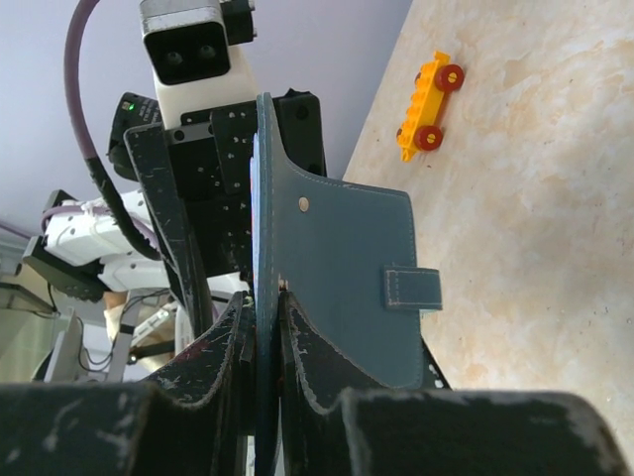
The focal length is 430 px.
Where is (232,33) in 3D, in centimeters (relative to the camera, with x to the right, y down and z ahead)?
(-4.4, -10.7, 22.0)

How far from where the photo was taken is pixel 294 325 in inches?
4.18

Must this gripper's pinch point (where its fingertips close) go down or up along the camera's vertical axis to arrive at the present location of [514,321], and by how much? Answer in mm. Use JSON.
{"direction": "down", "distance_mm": 39}

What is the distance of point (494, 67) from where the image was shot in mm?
416

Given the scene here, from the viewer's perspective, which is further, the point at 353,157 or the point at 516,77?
the point at 353,157

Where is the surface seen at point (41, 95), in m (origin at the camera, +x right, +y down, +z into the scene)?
(-0.445, -0.230, 0.650)

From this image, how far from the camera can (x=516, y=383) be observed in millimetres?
303

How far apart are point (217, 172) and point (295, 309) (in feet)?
0.48

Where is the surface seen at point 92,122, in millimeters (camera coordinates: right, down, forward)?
(-375, -193, 684)

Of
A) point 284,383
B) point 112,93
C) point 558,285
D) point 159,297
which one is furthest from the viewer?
point 159,297

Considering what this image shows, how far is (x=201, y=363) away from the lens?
8.2cm

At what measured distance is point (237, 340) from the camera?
96 millimetres

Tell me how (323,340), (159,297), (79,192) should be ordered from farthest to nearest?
(159,297), (79,192), (323,340)

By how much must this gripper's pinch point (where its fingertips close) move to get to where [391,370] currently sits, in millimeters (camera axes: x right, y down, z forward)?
(51, 38, 47)

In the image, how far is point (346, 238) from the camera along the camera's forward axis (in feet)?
0.66

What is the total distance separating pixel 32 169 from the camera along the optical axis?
701 millimetres

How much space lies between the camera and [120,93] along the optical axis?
670 millimetres

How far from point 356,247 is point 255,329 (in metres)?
0.10

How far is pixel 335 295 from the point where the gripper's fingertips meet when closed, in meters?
0.05

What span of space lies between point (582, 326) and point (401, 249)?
0.447 ft

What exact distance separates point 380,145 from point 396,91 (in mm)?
77

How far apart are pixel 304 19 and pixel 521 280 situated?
536mm

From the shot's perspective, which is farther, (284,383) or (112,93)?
(112,93)

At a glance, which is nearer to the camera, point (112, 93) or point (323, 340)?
point (323, 340)

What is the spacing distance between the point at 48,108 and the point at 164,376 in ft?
2.47

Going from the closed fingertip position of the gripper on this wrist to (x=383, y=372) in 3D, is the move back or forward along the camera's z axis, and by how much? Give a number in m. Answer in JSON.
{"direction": "forward", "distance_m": 0.044}

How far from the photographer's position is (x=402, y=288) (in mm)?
209
